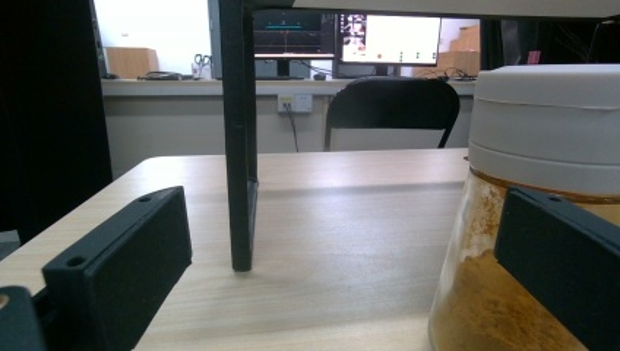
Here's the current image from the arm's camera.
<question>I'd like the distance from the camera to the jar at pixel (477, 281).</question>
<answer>Roughly 0.137 meters.</answer>
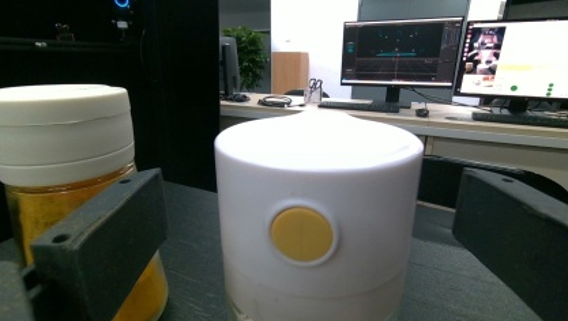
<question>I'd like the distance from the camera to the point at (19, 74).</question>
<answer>Roughly 1.060 meters.</answer>
